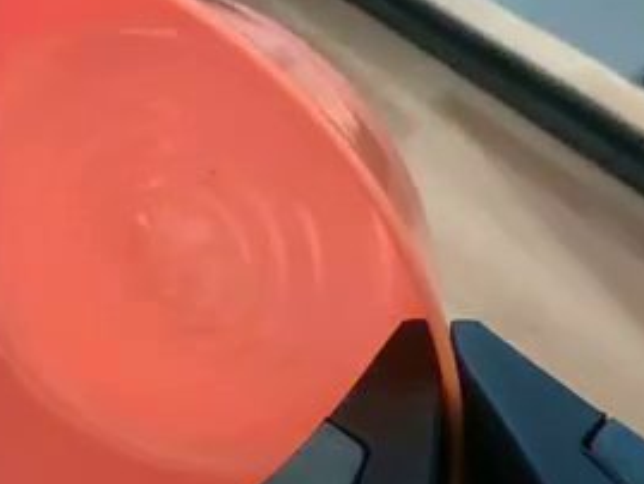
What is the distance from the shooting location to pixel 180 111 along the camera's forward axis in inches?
5.28

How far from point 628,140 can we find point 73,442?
263 mm

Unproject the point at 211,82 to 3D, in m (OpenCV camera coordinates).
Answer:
(-0.018, -0.026, 0.129)

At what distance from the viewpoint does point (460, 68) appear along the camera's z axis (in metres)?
0.39

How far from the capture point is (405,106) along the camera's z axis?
402 millimetres

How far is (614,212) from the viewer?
1.088 feet

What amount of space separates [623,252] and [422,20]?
163 mm

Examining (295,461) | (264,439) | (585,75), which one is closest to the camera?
(295,461)

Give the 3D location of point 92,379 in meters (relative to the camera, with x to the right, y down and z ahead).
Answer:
(-0.044, 0.027, 0.155)

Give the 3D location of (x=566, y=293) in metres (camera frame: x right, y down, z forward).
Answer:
(0.106, 0.022, 0.330)

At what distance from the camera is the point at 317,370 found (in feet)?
0.46

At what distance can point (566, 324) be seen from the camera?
32.6 centimetres

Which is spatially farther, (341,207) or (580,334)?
(580,334)

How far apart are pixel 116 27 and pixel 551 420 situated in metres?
0.09

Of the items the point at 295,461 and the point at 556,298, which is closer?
the point at 295,461

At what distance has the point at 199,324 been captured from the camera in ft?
0.49

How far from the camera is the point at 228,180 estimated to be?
0.14m

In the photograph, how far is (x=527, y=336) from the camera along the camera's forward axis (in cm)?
33.2

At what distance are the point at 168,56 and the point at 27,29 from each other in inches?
0.89

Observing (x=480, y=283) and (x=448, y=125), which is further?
(x=448, y=125)

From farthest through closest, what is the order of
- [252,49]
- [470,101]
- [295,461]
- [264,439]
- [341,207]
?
[470,101], [264,439], [341,207], [252,49], [295,461]

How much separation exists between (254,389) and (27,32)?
73 millimetres
